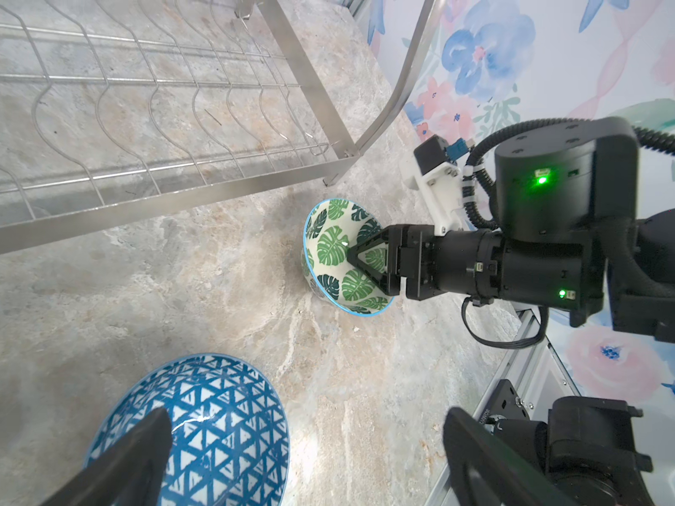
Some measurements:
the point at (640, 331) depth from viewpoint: 20.2 centimeters
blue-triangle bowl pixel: (219, 416)
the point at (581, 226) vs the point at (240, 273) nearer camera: the point at (581, 226)
